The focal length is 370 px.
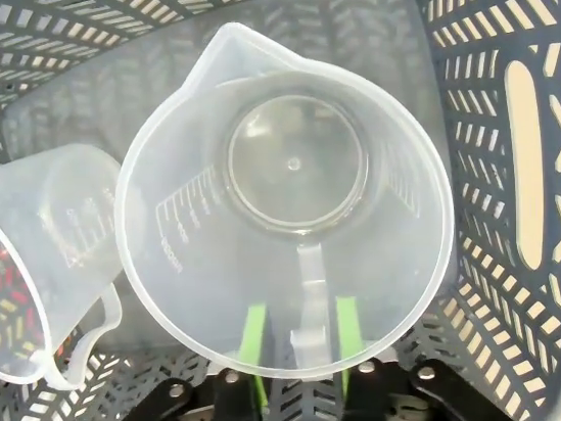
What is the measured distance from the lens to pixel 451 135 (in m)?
0.190

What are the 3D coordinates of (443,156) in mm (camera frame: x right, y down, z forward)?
(95, -32, 200)

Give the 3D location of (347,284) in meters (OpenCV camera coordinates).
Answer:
(0.026, 0.028, 0.140)

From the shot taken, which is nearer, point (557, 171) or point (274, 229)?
point (557, 171)

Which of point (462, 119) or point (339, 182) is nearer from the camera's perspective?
point (462, 119)

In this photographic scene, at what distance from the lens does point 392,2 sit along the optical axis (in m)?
0.174

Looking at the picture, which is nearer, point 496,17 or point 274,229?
point 496,17

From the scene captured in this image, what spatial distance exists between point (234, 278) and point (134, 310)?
5.14 inches

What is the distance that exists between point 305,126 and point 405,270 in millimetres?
106

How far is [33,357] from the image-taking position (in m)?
0.133

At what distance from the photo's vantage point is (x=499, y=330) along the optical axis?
6.50 inches

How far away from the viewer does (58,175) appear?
0.153 metres

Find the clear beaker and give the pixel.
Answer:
(288, 169)

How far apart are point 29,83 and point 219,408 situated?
8.33 inches

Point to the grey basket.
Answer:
(523,178)

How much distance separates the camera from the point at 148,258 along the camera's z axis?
0.109m

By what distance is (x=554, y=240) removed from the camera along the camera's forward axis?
11.1 cm

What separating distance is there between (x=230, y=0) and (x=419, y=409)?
0.197 m

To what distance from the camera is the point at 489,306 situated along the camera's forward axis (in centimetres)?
17.8
